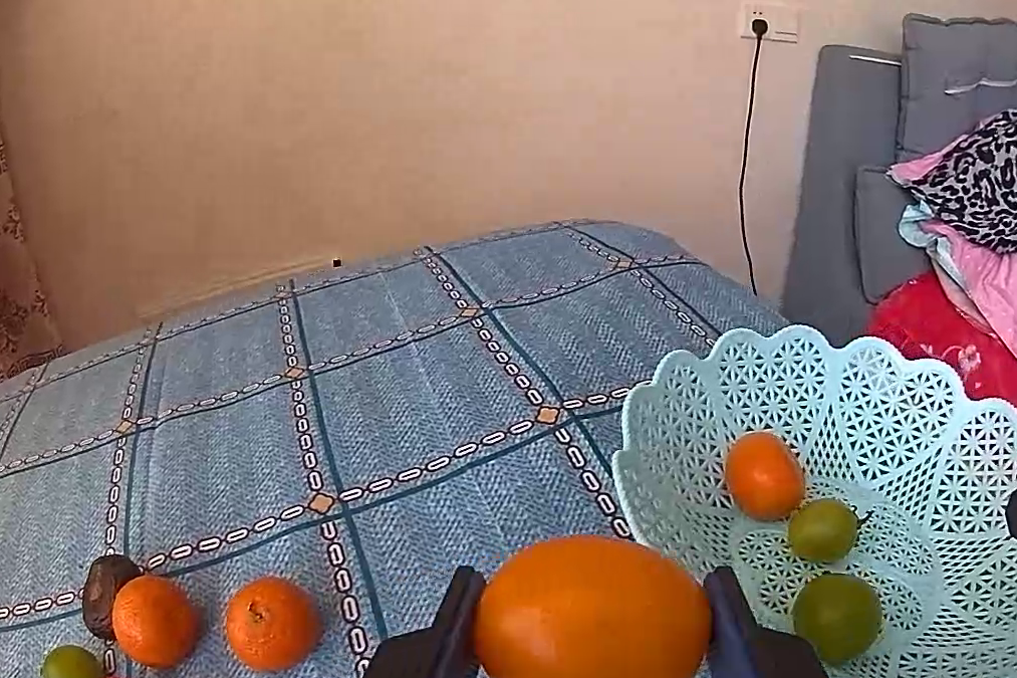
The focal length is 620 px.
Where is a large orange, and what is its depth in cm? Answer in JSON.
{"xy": [594, 627], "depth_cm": 10.0}
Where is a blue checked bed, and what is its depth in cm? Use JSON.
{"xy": [356, 435], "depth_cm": 32.5}
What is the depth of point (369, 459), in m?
0.312
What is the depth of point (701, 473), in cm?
28.5
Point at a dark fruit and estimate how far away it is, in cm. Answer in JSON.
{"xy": [107, 577], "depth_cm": 21.2}
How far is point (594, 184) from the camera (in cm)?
122.8
